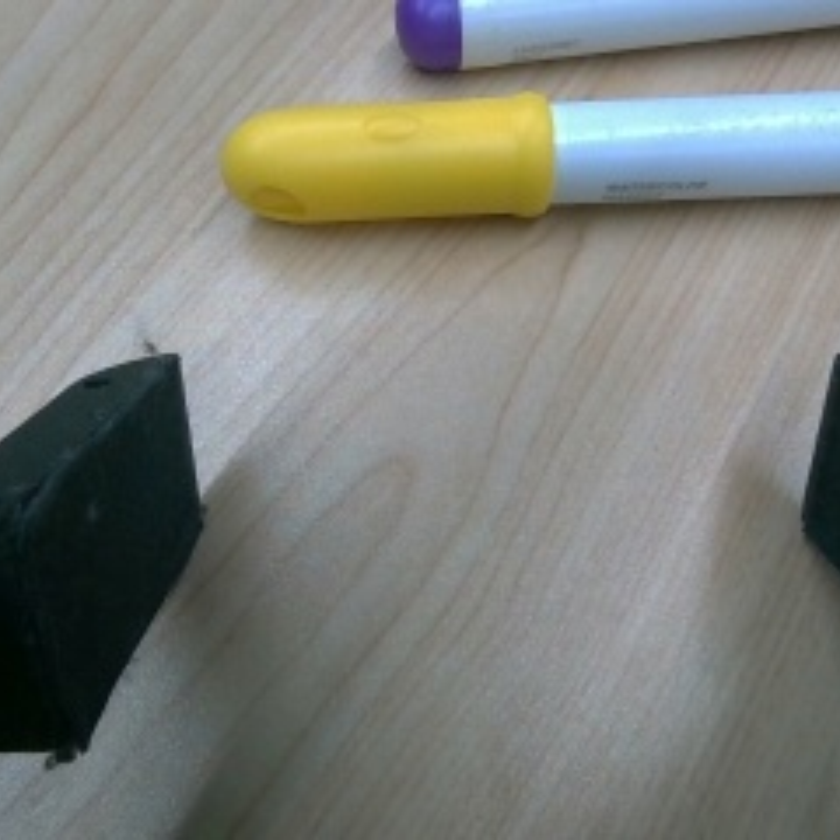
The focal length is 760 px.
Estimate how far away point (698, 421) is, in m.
0.105
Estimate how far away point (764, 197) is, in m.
0.121
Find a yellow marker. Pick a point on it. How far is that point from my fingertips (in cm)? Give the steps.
Where the fingertips would meet: at (517, 463), depth ≈ 11.2 cm
Yellow marker: at (512, 155), depth ≈ 10.5 cm
Forward = object depth − fingertip depth = 10.5 − 11.2 = -0.7 cm
Right of the fingertips ≈ -0.1 cm
Down from the fingertips ≈ -4.3 cm
Total distance = √(forward² + right² + down²) = √((-0.7)² + (-0.1)² + (-4.3)²) = 4.4 cm
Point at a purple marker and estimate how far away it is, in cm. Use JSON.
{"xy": [456, 33], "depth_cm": 12.1}
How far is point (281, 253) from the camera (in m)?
0.116
